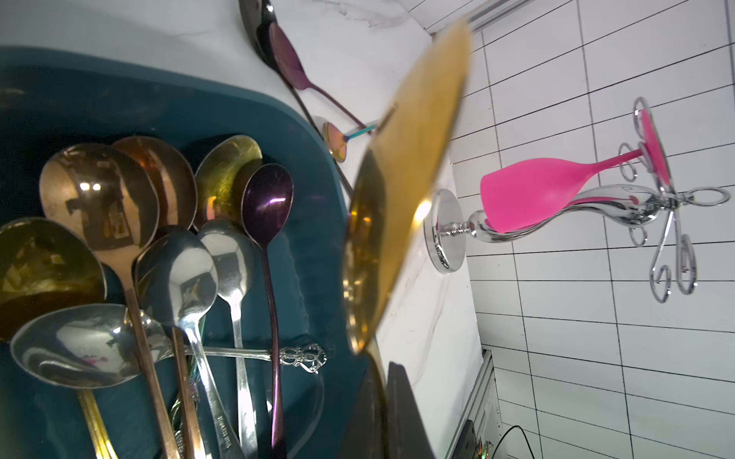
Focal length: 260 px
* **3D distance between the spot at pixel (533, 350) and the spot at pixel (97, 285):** 71.7 cm.
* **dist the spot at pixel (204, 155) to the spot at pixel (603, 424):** 81.6 cm.
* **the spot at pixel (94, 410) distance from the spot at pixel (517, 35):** 70.2 cm.
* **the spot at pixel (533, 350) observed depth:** 59.4 cm.
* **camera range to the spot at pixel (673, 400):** 46.8 cm.
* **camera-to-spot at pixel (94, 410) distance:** 11.9 cm.
